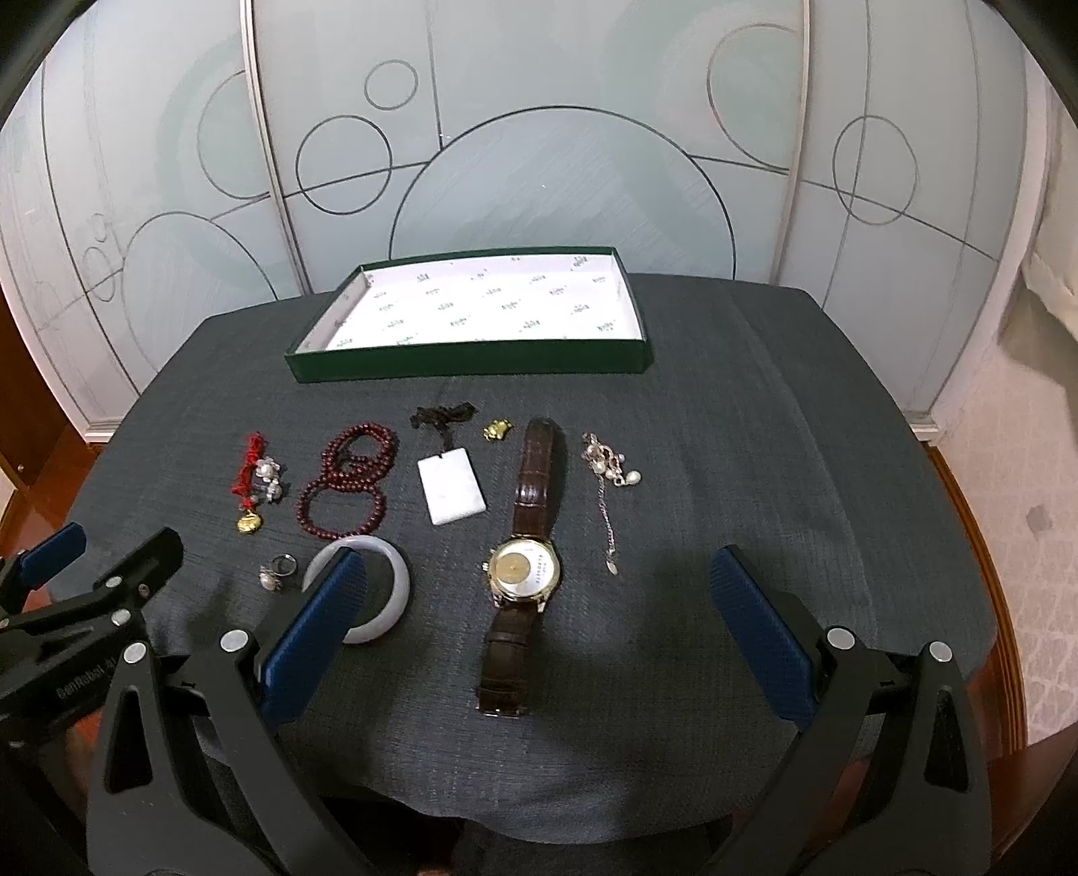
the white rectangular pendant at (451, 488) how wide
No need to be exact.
Approx. 4 cm.
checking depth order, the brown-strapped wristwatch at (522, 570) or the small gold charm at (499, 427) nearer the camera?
The brown-strapped wristwatch.
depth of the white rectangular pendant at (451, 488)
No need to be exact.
Approx. 27 cm.
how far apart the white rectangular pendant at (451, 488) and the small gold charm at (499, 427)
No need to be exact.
Approx. 6 cm.
